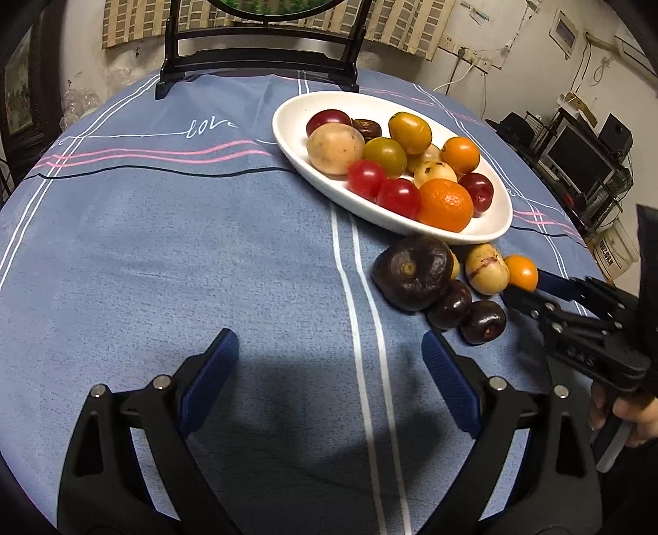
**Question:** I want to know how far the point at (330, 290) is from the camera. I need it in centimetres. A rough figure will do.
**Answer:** Somewhere near 14 cm.

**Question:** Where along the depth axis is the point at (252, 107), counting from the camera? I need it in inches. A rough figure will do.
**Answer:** I'd say 10 in.

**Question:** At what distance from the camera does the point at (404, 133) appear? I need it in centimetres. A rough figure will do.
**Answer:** Somewhere near 19 cm.

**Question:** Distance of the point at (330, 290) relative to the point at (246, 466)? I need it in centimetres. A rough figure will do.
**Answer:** Looks like 10 cm.

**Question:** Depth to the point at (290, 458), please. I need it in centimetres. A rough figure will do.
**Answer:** The camera is 9 cm from the point at (290, 458).

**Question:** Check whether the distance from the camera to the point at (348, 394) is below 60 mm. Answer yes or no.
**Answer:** no

